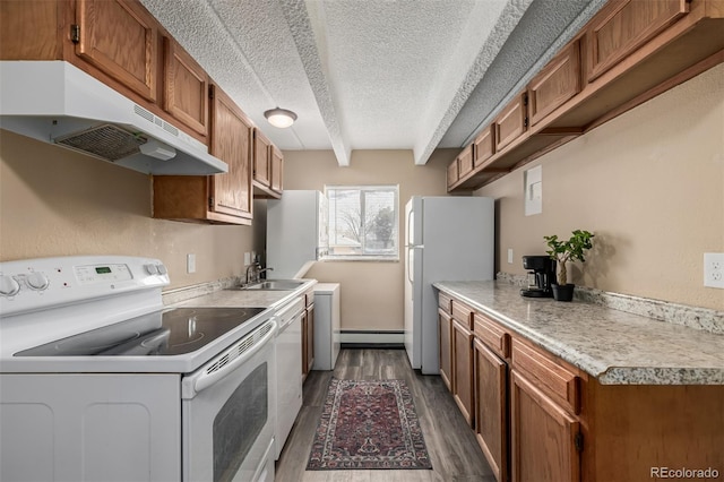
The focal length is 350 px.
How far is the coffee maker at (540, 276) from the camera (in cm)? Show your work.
Endpoints: (538, 255), (538, 297)
Real size: about 26.5 cm
Size in pixels = 297 - 255 = 42 px
Distance from the camera = focal length * real size / size in pixels = 350 * 26.5 / 42 = 220.8 cm
